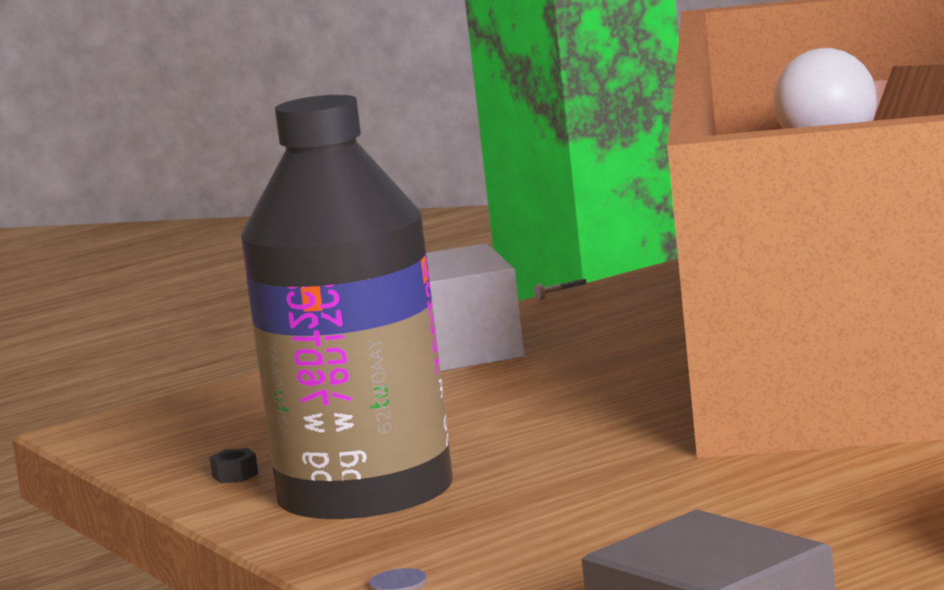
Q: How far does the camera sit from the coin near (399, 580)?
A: roughly 92.1 cm
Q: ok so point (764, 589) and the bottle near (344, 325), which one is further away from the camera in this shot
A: the bottle near (344, 325)
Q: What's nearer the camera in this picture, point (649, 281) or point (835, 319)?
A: point (835, 319)
